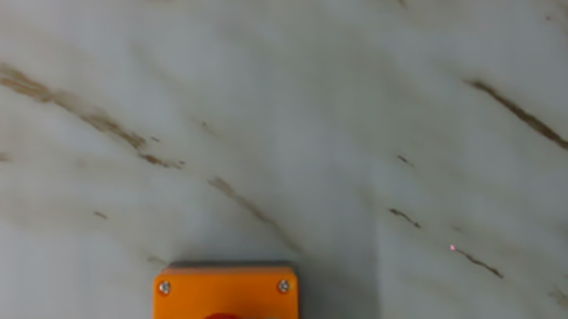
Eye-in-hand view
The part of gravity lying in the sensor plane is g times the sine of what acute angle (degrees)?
3

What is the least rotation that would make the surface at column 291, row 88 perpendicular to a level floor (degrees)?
90

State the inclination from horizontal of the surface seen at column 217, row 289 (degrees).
5

